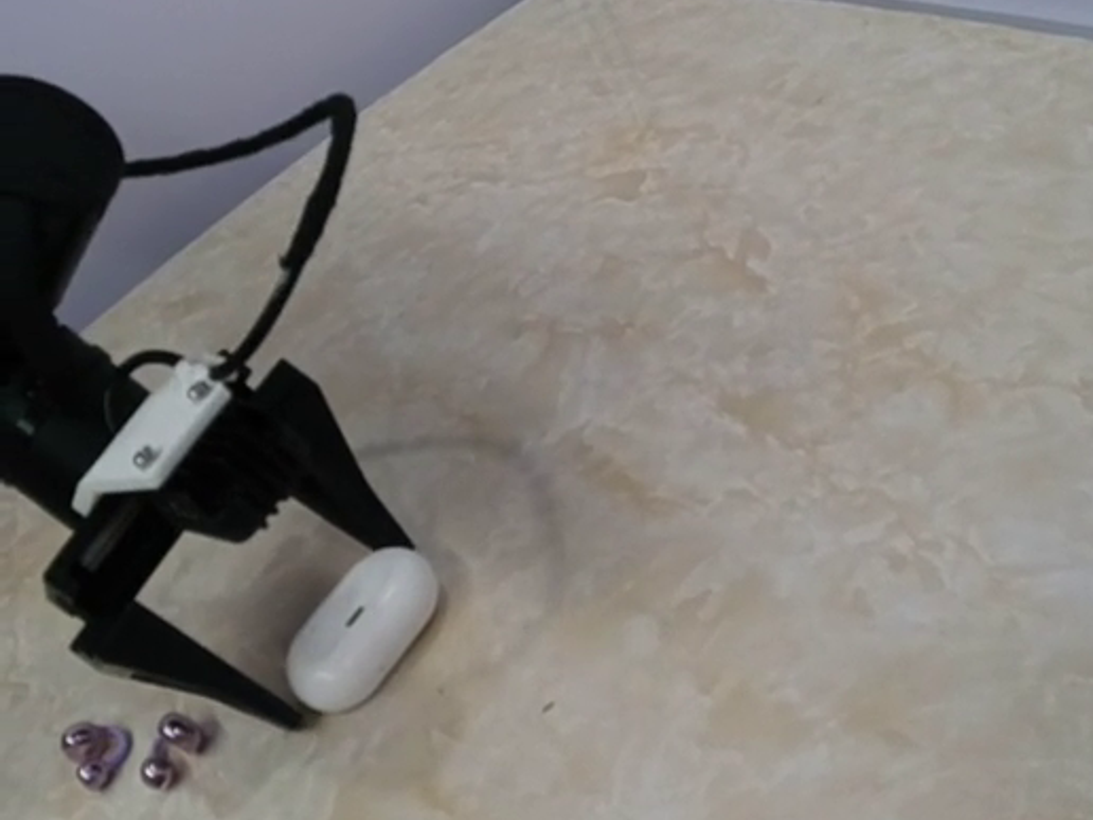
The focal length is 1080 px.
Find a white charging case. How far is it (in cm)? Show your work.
Pixel: (350, 643)
Opposite edges: (303, 702), (420, 557)
Size in the image = sqrt((420 - 303)^2 + (702 - 557)^2) = 186 px
Physical size ≈ 6.7 cm
Distance from the camera = focal length * physical size / size in the image = 1080 * 6.7 / 186 = 38.9 cm
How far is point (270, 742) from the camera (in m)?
0.380
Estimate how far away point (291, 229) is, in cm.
68.5
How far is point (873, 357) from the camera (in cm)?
40.1
